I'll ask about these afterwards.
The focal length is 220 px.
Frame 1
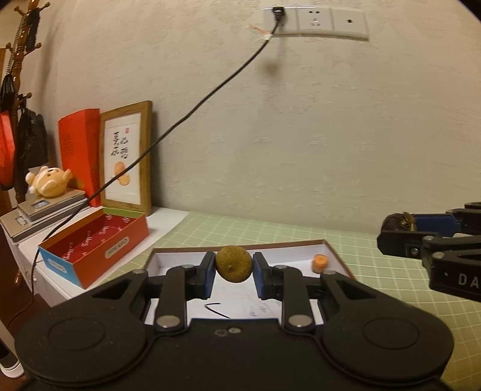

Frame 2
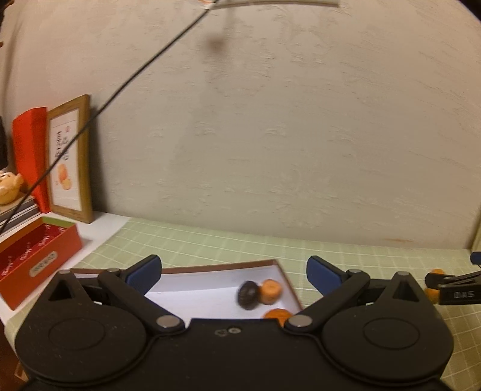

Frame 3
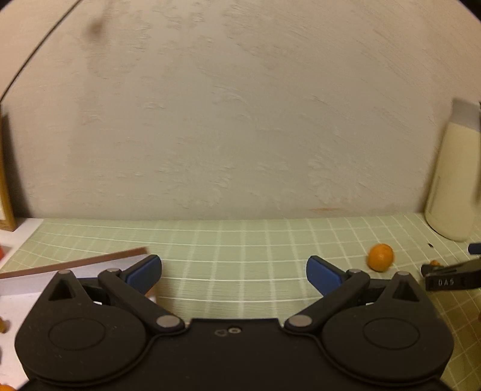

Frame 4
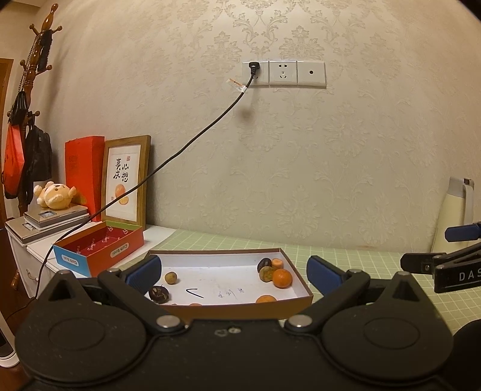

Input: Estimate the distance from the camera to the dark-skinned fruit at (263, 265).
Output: 0.502 metres
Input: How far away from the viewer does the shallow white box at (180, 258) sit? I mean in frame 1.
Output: 0.403 metres
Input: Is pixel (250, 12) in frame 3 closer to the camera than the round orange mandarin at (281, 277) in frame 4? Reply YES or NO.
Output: YES
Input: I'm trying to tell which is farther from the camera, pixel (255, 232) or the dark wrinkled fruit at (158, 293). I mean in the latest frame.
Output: pixel (255, 232)
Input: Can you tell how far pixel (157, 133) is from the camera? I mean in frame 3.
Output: 0.359 metres
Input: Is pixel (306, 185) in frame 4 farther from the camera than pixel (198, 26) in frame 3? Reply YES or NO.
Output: YES
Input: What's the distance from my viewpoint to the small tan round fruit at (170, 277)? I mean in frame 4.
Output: 0.447 metres
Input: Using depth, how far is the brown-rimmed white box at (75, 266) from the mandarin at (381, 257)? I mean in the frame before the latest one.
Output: 0.407 metres
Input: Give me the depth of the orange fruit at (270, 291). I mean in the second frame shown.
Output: 0.277 metres
